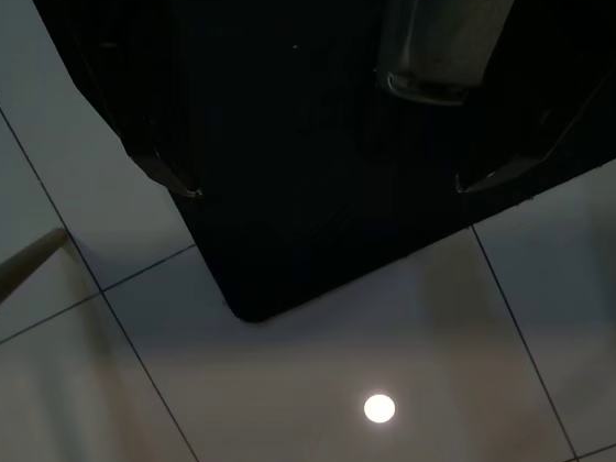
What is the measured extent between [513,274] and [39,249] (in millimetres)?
694

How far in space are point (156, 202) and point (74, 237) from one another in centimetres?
15.4

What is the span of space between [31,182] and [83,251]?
137 mm

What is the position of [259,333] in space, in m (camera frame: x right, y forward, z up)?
(-0.079, 0.704, -0.166)

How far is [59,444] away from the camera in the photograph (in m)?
0.764

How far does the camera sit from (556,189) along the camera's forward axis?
2.091ft

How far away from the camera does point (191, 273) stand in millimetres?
694

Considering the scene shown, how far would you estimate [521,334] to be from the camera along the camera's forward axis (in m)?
0.678

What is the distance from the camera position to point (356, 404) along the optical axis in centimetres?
71.2

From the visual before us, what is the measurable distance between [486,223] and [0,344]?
0.828 m

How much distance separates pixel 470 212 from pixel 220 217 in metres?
0.374

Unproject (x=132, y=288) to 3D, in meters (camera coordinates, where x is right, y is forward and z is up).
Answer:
(-0.287, 0.706, -0.095)

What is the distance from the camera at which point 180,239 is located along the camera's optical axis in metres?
0.686

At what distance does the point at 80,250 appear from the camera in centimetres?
70.1

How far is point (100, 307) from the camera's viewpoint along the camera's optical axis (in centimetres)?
71.5

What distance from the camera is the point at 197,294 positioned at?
2.296ft

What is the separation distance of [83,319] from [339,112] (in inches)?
21.10

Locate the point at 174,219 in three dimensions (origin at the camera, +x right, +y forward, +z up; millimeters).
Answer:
(-210, 682, 18)
